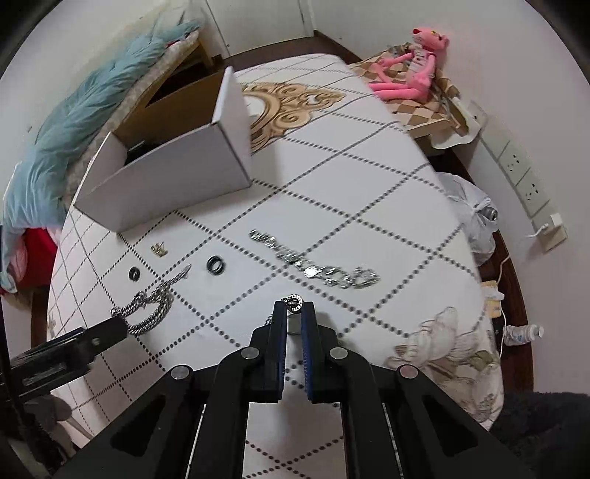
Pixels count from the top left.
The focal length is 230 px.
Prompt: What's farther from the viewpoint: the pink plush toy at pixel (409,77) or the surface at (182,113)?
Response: the pink plush toy at pixel (409,77)

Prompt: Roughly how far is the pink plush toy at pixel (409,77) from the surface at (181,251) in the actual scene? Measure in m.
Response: 0.784 metres

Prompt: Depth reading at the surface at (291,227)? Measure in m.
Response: 0.165 metres

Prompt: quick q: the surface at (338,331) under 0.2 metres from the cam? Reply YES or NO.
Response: YES

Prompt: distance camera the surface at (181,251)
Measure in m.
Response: 0.177 metres

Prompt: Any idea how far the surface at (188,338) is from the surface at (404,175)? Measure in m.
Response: 0.210 metres

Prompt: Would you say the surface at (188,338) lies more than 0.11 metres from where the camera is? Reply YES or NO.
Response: YES

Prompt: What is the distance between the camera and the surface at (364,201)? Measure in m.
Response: 0.161 metres

